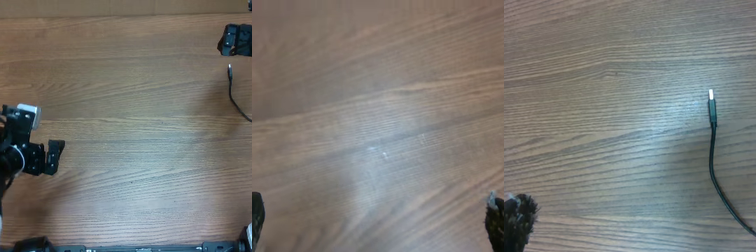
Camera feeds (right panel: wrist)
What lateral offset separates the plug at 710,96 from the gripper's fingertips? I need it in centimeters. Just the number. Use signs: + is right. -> 7.8
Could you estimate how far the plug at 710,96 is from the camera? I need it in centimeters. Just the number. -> 29.7
